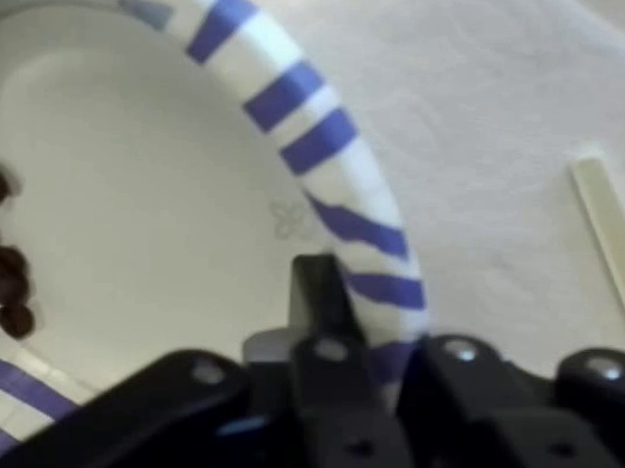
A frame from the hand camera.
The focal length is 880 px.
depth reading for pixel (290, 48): 13.0 centimetres.
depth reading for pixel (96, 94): 18.5 centimetres.
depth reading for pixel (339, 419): 10.6 centimetres.
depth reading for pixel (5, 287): 21.0 centimetres.
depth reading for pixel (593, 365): 12.8 centimetres.
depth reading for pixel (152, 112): 18.4 centimetres.
